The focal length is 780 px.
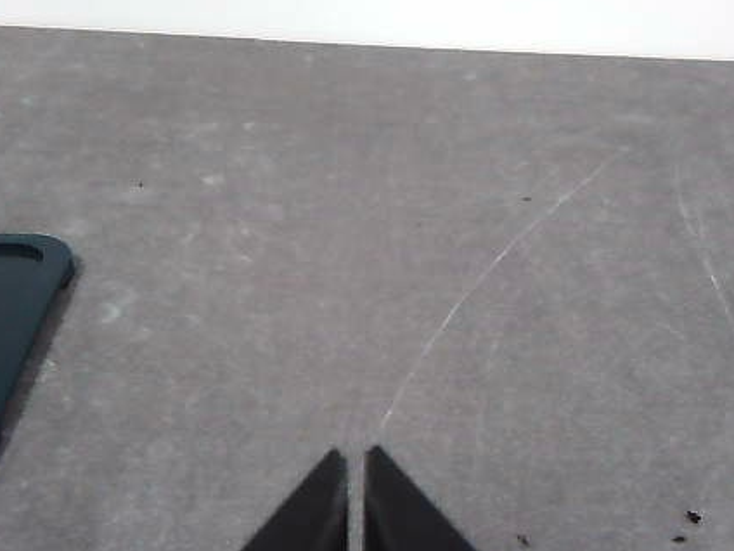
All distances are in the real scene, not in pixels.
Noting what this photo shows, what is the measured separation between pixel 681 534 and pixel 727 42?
0.578m

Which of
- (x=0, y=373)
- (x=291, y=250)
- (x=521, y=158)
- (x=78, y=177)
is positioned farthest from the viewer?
(x=521, y=158)

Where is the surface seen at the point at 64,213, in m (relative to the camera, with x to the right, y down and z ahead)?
(-0.160, -0.033, 0.411)

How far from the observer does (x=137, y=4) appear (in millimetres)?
668

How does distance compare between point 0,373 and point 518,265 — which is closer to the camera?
point 0,373

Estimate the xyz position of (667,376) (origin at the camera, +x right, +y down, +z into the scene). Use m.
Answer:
(0.127, 0.043, 0.334)

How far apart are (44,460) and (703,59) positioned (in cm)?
66.6

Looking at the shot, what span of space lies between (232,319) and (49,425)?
91 millimetres

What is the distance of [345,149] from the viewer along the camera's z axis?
0.507 m

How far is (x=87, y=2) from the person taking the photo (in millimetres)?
665

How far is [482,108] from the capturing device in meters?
0.587

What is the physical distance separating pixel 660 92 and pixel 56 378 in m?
0.533

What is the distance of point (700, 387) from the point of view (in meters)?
0.330

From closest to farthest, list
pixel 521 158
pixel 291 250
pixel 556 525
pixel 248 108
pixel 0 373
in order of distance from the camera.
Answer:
pixel 556 525 → pixel 0 373 → pixel 291 250 → pixel 521 158 → pixel 248 108

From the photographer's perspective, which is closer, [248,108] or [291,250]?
[291,250]

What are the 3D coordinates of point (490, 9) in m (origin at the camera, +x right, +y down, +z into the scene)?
(0.107, -0.231, 0.685)

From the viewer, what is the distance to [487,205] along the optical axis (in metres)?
0.455

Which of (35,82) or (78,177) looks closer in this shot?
(78,177)

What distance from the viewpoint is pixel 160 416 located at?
11.44 inches

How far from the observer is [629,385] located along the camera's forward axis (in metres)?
0.328

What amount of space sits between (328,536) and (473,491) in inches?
7.47

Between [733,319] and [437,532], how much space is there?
12.89 inches

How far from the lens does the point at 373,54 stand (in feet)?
2.227
